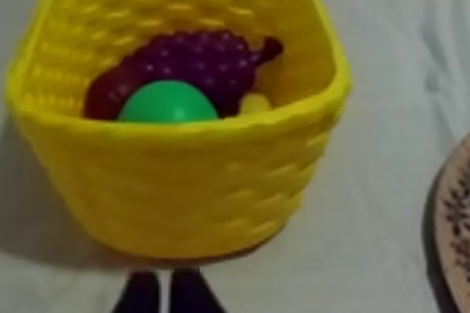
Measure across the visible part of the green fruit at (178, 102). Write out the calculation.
Physical span ≈ 5.8 cm
Endpoints: (124, 102), (211, 102)
Apparent span = 211 − 124 = 87 px
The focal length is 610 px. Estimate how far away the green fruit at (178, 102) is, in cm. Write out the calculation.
Distance = focal length × physical span ÷ apparent span = 610 × 5.8 ÷ 87 = 40.7 cm
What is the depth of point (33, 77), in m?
0.384
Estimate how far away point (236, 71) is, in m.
0.439
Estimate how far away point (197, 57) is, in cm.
43.7
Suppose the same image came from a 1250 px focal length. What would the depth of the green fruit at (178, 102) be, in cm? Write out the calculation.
Distance = focal length × physical span ÷ apparent span = 1250 × 5.8 ÷ 87 = 83.3 cm
